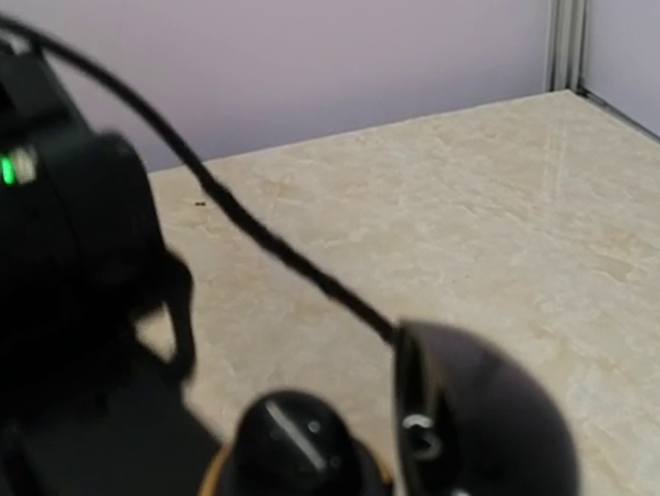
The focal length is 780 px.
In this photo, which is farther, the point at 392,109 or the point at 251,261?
the point at 392,109

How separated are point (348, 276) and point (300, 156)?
0.22 meters

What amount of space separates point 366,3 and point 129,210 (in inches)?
27.58

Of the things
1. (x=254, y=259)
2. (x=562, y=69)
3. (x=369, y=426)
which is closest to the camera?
(x=369, y=426)

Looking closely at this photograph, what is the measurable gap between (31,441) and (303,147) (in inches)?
26.36

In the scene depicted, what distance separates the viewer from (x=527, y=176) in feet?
2.47

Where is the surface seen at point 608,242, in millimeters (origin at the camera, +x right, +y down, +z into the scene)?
(237, -4, 648)

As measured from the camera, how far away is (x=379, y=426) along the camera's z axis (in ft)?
1.59

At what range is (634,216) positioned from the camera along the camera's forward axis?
0.68 metres

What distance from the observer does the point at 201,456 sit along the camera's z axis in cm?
16.6

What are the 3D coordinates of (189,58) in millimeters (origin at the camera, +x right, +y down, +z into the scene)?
(-148, -199, 797)

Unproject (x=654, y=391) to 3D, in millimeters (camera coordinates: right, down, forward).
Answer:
(216, 96, 498)

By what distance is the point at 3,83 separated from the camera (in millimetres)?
191

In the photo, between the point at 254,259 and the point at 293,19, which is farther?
the point at 293,19

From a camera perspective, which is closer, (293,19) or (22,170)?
(22,170)

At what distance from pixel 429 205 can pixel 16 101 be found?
548 millimetres

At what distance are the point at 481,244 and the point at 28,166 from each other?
1.687ft

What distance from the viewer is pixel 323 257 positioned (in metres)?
0.65

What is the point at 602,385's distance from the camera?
0.51 meters

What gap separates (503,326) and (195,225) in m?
0.29

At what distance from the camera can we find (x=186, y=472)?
0.531 ft

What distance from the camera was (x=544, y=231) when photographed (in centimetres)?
66.7

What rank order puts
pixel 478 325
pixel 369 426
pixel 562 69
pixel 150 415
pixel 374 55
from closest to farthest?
pixel 150 415, pixel 369 426, pixel 478 325, pixel 374 55, pixel 562 69
